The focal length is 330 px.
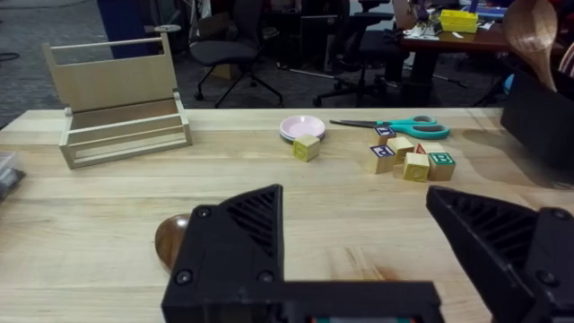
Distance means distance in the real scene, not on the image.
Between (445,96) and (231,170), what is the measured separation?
2930 millimetres

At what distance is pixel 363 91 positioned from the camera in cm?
275.6

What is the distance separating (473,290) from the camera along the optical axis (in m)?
0.331

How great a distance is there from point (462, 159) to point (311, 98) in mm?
2464

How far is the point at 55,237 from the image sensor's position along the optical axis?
0.385 metres

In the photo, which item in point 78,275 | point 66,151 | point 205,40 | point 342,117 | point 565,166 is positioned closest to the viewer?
point 78,275

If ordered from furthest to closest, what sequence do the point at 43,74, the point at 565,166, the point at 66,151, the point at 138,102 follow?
the point at 43,74 > the point at 138,102 > the point at 66,151 > the point at 565,166

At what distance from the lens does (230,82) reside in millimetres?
3174

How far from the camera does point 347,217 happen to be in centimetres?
41.5

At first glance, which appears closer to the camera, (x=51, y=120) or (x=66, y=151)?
(x=66, y=151)

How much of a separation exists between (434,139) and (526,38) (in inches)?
7.63

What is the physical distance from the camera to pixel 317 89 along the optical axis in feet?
10.128

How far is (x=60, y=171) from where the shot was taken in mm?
491

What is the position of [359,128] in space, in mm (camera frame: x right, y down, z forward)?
(138, -67, 604)

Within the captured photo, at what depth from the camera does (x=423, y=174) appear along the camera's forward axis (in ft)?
1.530

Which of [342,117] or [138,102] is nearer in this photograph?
[138,102]

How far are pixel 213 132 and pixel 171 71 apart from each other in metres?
0.132

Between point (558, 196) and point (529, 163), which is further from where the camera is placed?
point (529, 163)

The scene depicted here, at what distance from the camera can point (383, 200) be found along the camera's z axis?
0.442 meters

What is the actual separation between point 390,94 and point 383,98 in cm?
10.4

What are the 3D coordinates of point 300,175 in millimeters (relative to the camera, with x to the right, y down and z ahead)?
(24, 16, 487)

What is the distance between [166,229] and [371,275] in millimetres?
221

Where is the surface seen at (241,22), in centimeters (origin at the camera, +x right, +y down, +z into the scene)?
(-31.8, -105.4, 242.8)
